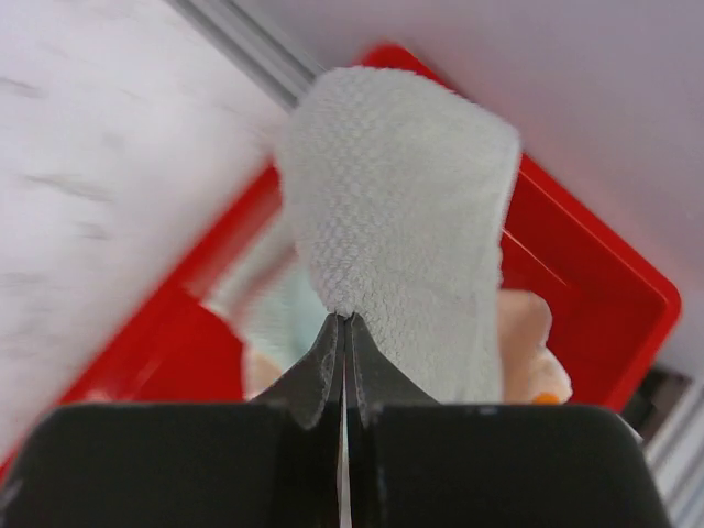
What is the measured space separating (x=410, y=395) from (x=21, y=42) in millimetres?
430

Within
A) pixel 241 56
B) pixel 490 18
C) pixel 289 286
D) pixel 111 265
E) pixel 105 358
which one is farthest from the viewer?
pixel 241 56

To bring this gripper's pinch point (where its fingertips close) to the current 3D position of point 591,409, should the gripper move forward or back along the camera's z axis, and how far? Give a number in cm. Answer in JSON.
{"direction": "back", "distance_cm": 11.5}

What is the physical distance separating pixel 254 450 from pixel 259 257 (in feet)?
1.008

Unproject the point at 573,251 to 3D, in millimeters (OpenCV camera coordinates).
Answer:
(174, -11, 333)

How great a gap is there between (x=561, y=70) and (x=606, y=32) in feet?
0.111

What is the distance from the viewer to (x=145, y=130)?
34.8cm

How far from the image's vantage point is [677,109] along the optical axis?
0.203 m

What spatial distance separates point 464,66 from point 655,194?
0.140 m

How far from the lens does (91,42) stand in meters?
0.349

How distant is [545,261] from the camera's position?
0.369 metres

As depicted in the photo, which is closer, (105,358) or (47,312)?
(105,358)

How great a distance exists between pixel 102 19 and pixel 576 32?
35.8 centimetres

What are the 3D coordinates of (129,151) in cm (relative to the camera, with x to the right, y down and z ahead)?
(-17.8, -9.2, 34.5)

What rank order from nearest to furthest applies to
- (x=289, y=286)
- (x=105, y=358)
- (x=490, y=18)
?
1. (x=490, y=18)
2. (x=105, y=358)
3. (x=289, y=286)

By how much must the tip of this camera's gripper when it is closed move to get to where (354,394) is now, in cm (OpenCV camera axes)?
(0.3, 0.4, -6.7)

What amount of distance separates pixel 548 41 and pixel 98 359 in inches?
12.45

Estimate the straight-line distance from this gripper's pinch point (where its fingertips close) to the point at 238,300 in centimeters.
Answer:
20.2

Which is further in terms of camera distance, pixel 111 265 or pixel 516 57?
pixel 111 265

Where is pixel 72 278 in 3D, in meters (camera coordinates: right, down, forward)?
(-0.217, 0.011, 0.332)

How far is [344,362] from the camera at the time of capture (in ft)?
0.328

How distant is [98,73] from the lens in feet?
1.139

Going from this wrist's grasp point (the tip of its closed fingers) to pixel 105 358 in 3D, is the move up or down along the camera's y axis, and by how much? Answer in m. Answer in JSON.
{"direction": "down", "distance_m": 0.037}

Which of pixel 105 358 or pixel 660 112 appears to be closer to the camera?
pixel 660 112

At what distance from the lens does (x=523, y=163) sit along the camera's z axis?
30.2 cm

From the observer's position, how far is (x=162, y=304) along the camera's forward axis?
27.3 cm

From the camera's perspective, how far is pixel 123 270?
1.106 feet
